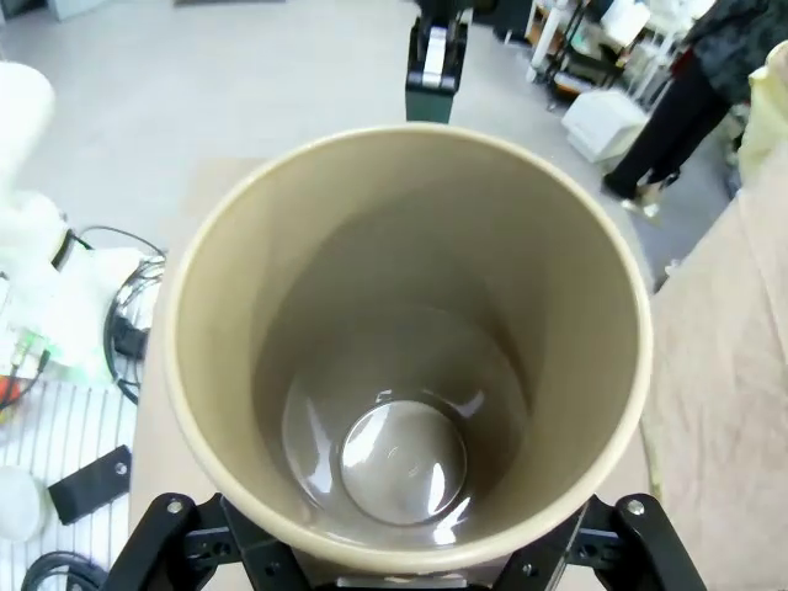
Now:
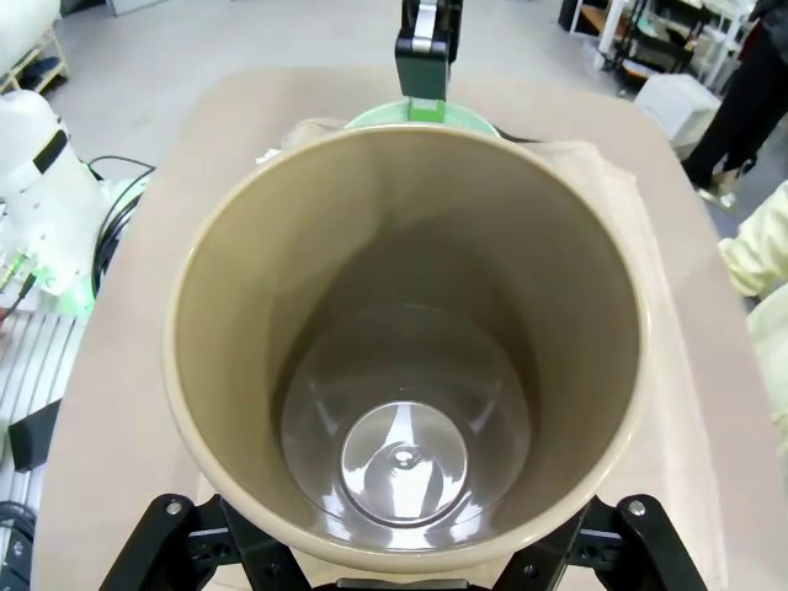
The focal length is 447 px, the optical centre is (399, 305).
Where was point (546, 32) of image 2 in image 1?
[479, 43]
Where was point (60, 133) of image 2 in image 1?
[69, 232]
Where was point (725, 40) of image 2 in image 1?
[657, 55]
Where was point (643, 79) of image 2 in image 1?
[574, 94]
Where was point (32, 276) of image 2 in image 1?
[47, 351]
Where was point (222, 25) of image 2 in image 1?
[163, 35]
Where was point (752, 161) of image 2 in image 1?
[676, 175]
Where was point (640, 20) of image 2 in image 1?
[574, 37]
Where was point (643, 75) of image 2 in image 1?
[574, 89]
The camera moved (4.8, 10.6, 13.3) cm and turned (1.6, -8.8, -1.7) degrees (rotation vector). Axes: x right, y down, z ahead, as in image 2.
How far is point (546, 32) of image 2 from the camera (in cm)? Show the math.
Same point in image 1: (479, 43)
Lens distortion: too large to triangulate
Estimated depth ~ 247.1 cm
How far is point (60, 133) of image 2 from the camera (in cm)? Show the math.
Same point in image 1: (69, 232)
Lens distortion: too large to triangulate
Estimated depth ~ 37.6 cm
